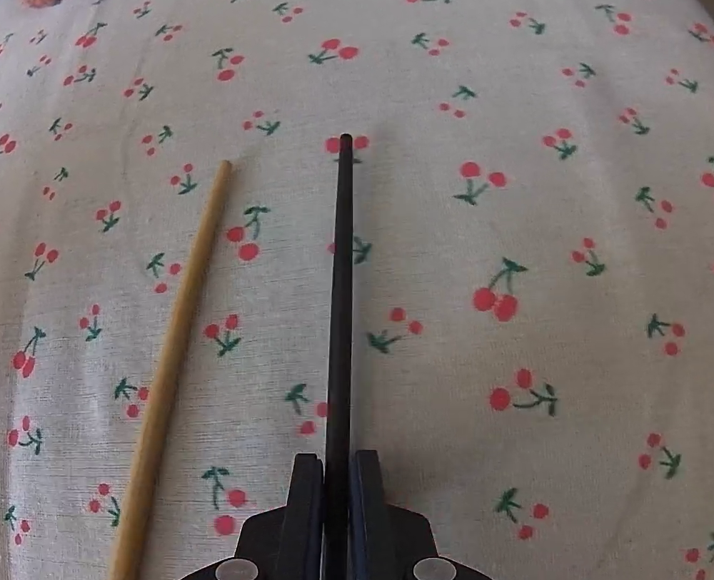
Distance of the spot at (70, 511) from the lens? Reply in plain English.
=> The spot at (70, 511) has a depth from the camera of 13.0 cm.
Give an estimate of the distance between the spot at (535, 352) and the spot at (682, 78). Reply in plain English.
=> Between the spot at (535, 352) and the spot at (682, 78), the distance is 12.1 cm.
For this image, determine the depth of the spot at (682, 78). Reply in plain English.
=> Looking through the camera, the spot at (682, 78) is about 15.4 cm away.
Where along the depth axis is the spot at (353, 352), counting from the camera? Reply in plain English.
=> The z-distance from the camera to the spot at (353, 352) is 13.6 cm.
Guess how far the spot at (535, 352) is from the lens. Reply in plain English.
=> The spot at (535, 352) sits 12.9 cm from the camera.
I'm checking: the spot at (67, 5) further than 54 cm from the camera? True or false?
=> False.
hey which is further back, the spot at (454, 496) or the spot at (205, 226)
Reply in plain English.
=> Seen from the camera, of the spot at (454, 496) and the spot at (205, 226) the further one is the spot at (205, 226).
